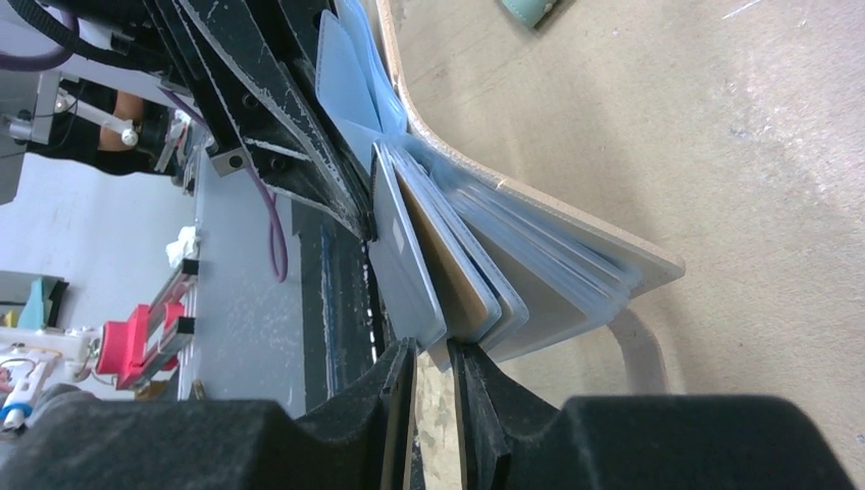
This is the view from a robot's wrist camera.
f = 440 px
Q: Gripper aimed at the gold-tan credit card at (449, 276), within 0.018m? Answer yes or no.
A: No
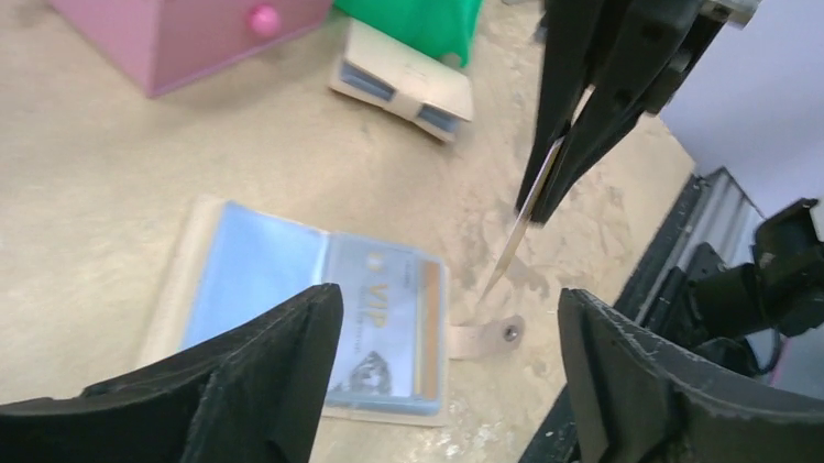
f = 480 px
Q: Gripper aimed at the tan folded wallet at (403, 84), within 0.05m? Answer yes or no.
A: No
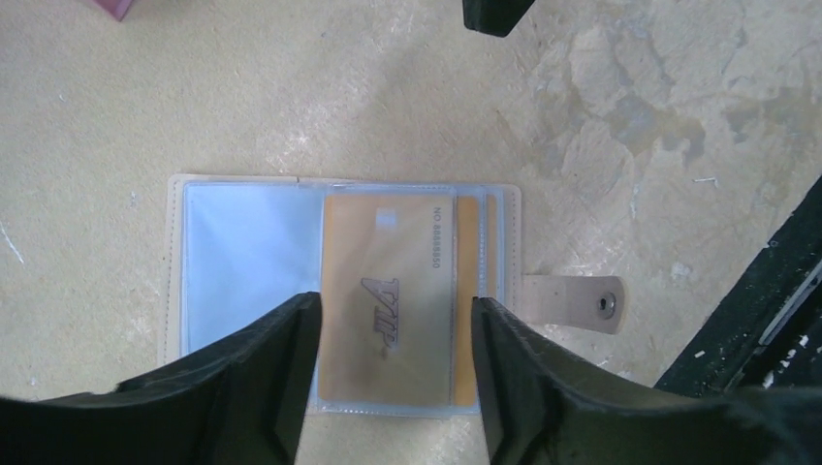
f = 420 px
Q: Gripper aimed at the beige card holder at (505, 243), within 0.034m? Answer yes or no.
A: No
